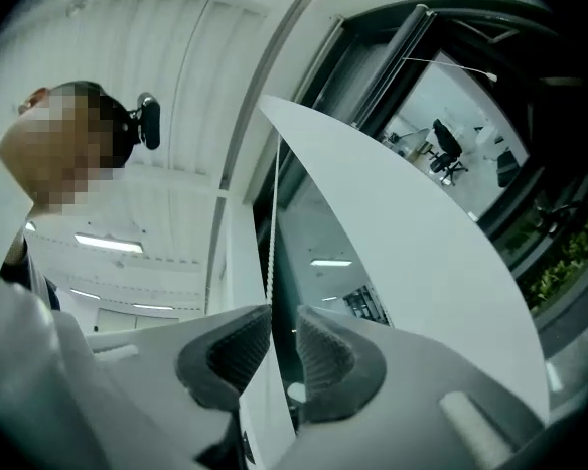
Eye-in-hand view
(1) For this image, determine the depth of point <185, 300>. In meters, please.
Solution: 3.49 meters, roughly.
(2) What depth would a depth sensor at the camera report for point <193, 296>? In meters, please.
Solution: Its depth is about 3.58 meters.
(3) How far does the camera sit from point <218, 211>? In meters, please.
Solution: Depth: 1.63 meters.
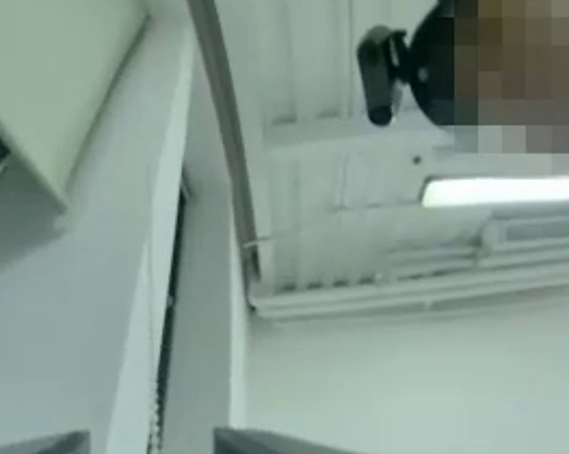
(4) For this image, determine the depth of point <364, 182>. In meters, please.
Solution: 2.15 meters, roughly.
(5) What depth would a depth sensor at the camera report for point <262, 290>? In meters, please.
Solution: Its depth is about 2.46 meters.
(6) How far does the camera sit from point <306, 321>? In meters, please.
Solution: Depth: 2.68 meters.
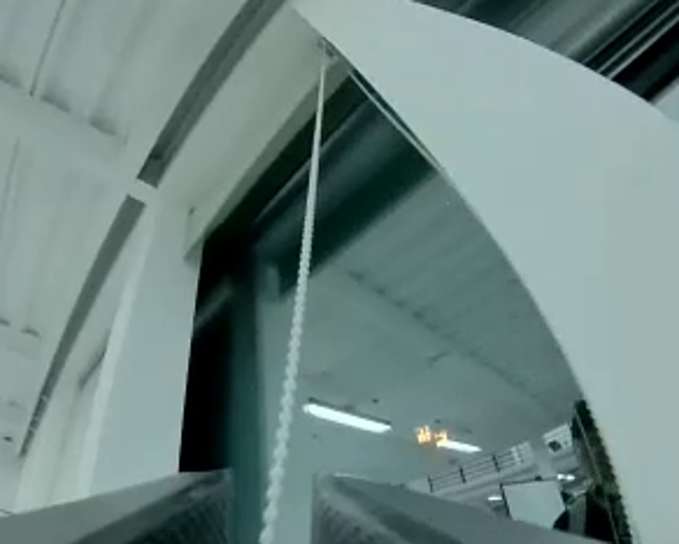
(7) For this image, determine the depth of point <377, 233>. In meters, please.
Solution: 1.91 meters, roughly.
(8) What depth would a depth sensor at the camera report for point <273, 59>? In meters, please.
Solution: Its depth is about 0.96 meters.
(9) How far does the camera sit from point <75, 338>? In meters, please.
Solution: Depth: 1.80 meters.
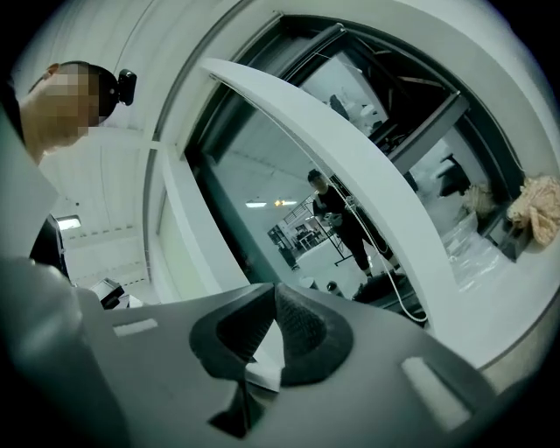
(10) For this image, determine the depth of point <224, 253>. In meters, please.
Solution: 0.80 meters, roughly.
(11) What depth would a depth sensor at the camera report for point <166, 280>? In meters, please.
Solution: Its depth is about 1.61 meters.
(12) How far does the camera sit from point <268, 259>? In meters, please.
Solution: Depth: 1.02 meters.
